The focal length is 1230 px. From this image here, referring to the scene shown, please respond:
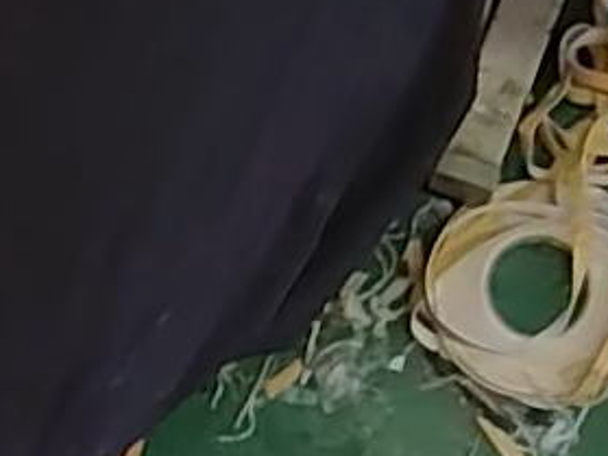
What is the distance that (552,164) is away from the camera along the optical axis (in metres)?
0.935

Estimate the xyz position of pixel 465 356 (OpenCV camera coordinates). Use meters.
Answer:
(0.122, 0.097, 0.922)

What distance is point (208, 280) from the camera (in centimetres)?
42.4

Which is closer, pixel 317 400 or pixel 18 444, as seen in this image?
pixel 18 444

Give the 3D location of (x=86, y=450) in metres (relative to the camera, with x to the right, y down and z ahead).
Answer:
(-0.073, 0.075, 0.420)

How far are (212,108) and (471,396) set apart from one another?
0.567m

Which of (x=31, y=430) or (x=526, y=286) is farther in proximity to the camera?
(x=526, y=286)

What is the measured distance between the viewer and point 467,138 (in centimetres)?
88.7

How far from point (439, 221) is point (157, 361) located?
0.554 m

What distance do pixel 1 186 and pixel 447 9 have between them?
0.205 meters

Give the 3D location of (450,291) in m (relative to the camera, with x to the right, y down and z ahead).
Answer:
(0.110, 0.047, 0.920)

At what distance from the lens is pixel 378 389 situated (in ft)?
3.061

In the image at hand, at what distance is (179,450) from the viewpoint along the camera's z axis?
93.0 centimetres

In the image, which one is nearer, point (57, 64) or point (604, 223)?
point (57, 64)

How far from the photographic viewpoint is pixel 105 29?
0.394 m

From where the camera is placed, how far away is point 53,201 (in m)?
0.379

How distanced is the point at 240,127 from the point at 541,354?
0.565 meters

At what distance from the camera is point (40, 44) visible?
38.7 cm

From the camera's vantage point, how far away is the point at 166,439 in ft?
3.057

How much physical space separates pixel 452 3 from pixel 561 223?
45.6 centimetres

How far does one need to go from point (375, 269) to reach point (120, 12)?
0.562 m
